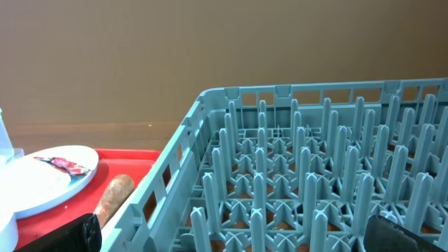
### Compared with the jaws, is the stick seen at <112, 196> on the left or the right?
For the stick seen at <112, 196>, it's left.

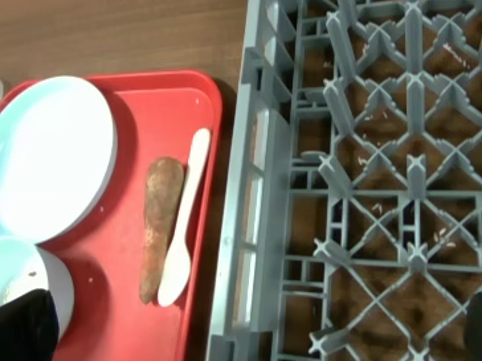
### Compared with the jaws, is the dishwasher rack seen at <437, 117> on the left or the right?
For the dishwasher rack seen at <437, 117>, it's right.

